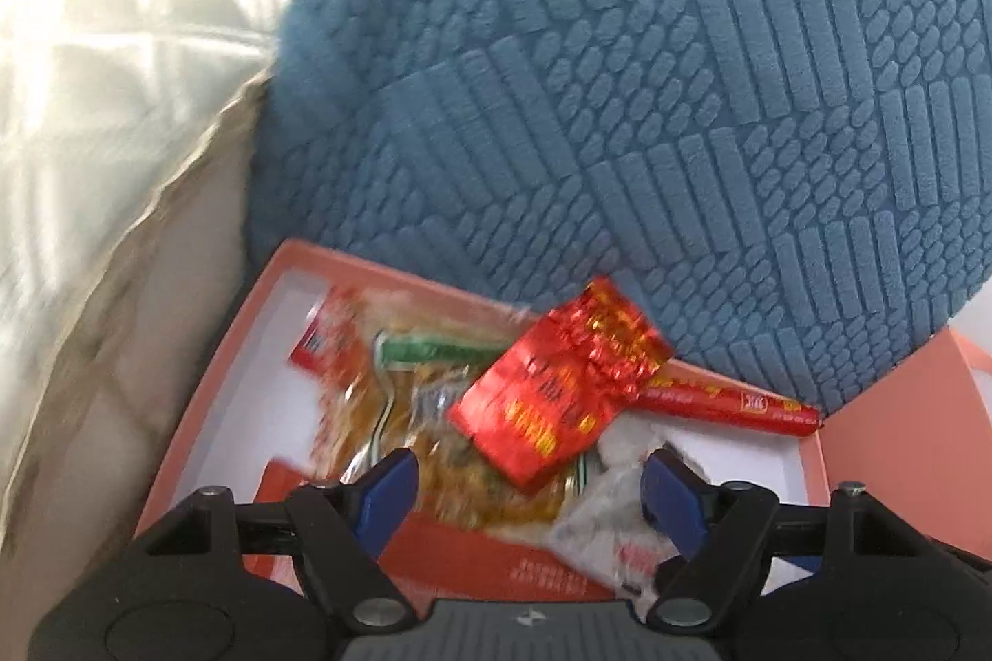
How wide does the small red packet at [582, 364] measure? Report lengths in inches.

2.1 in

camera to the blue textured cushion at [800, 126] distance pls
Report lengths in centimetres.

16.2 cm

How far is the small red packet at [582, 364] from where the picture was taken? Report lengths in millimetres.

217 mm

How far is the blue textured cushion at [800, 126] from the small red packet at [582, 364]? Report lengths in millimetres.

133 mm

